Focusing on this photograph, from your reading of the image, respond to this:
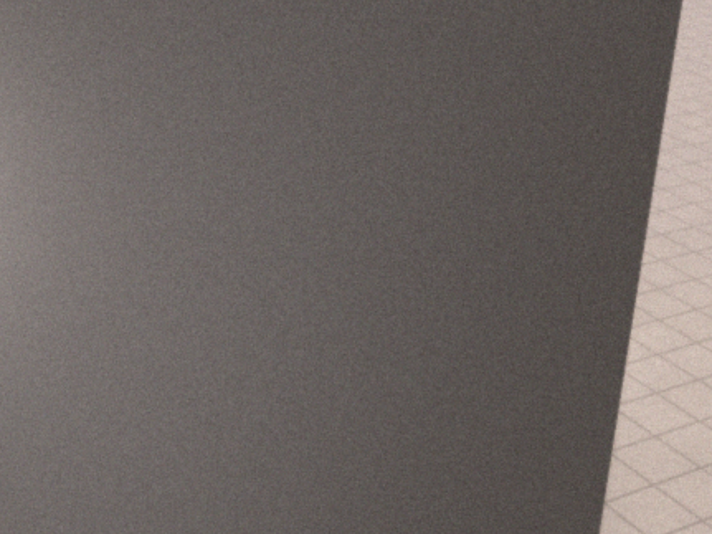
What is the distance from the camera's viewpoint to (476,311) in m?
0.695

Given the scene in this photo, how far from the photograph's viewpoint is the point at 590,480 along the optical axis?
0.841m

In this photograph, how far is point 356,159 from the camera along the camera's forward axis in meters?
0.592

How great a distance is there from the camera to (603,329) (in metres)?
0.788

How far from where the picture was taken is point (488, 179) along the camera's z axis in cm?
66.2

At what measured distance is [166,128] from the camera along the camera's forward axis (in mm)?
514

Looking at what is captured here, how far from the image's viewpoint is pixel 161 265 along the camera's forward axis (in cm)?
53.7
